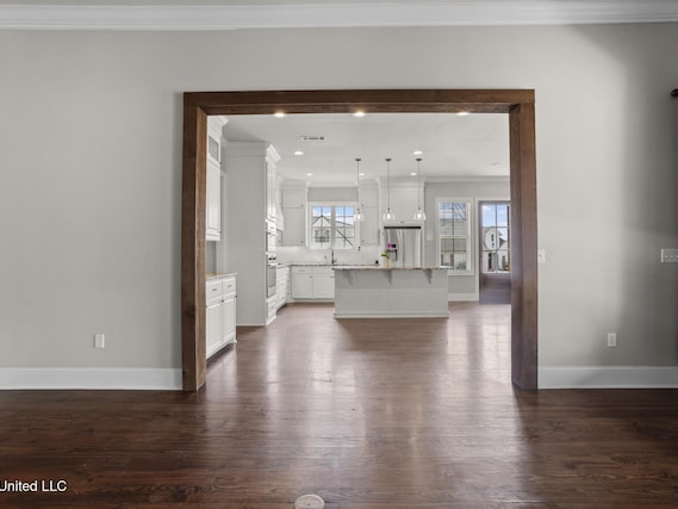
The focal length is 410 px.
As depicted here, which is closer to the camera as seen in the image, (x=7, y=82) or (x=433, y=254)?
(x=7, y=82)

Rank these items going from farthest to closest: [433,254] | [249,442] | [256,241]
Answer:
1. [433,254]
2. [256,241]
3. [249,442]

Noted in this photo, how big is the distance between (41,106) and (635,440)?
472 centimetres

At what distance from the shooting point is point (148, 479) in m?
1.90

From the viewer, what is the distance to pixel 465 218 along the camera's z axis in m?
9.55

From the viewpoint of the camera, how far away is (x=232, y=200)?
20.8ft

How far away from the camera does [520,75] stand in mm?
3217

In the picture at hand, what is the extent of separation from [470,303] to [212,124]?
668cm

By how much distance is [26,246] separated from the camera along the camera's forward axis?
3.27 meters

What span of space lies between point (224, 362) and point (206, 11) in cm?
315

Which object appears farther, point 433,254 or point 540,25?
point 433,254

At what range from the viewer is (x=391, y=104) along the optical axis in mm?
3216

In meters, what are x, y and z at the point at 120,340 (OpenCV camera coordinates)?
(-1.74, 0.68, 3.26)

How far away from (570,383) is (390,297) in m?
4.07

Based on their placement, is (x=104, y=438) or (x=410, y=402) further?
(x=410, y=402)

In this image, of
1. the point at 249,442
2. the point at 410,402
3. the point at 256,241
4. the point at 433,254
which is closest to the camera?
the point at 249,442

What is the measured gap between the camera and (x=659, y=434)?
2324mm

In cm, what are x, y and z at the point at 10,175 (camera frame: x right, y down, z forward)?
(-262, -63, 327)

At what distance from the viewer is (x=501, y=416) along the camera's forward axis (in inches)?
103

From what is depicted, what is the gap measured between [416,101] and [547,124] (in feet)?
3.45

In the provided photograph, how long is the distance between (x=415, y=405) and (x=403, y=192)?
712 centimetres

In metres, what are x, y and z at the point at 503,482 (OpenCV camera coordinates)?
(0.75, 1.04, 1.84)

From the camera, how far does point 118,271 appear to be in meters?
3.26
